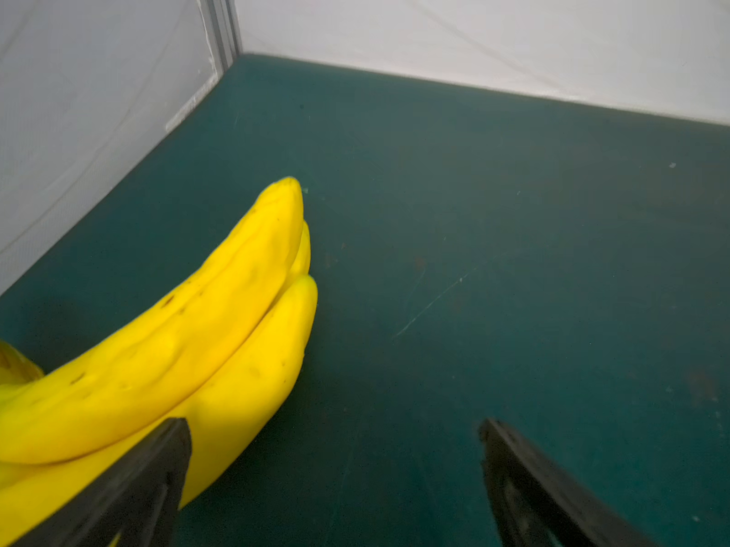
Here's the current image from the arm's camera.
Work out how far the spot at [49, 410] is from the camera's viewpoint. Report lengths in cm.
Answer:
8.9 cm
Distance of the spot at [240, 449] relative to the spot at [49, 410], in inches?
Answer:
2.4 in
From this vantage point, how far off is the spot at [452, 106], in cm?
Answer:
32.5 cm
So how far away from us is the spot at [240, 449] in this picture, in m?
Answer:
0.112 m
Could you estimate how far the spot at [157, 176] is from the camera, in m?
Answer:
0.239 m
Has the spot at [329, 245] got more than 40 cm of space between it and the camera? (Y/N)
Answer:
N
